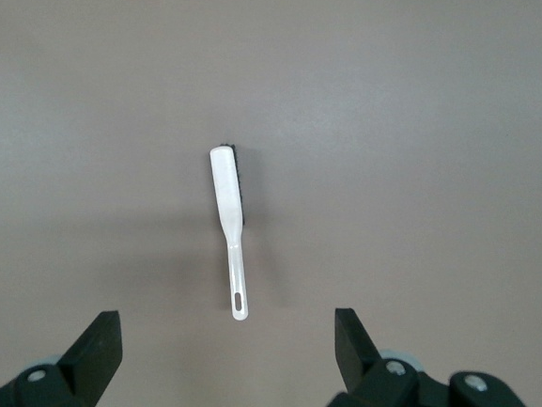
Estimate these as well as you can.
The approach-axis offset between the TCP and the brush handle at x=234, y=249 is 42.8cm.
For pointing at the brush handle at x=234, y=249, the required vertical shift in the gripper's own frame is down.
